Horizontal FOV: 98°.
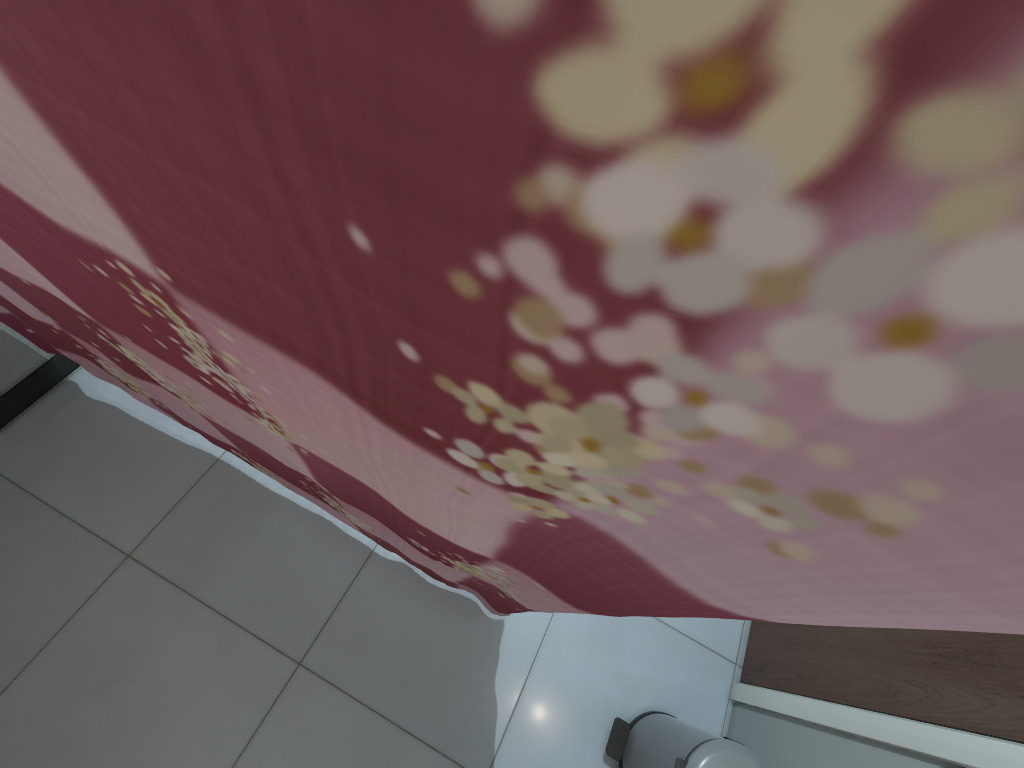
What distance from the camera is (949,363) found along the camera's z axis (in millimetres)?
105

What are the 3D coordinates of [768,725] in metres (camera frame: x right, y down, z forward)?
(0.707, 0.942, 1.220)

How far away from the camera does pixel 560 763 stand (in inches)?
49.07

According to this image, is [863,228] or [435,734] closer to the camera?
[863,228]

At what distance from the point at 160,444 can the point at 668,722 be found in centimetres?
176.5

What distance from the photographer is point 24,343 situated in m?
1.35

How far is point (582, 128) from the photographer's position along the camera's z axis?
0.304 ft

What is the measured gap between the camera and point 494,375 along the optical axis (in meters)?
0.19

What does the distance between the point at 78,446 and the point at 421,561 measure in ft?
4.09

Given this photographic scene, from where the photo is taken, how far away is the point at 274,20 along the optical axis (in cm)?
10.9

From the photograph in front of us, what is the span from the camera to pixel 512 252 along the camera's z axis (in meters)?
0.13

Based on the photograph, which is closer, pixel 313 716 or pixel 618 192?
pixel 618 192

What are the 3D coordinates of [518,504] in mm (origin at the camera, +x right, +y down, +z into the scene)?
(5, 93, 341)

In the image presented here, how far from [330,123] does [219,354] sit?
0.38 metres

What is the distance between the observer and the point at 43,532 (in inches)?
50.98

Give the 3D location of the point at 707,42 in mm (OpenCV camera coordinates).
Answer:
(33, -57, 74)

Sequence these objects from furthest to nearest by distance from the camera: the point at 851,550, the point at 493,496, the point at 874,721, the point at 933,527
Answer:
the point at 874,721 > the point at 493,496 > the point at 851,550 > the point at 933,527

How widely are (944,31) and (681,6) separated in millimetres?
37

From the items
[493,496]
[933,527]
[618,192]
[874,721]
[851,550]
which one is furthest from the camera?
[874,721]

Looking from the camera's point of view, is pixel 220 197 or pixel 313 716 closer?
pixel 220 197

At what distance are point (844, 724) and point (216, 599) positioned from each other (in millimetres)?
1652

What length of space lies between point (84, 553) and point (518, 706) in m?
1.34

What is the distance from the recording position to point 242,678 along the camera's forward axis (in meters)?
1.22
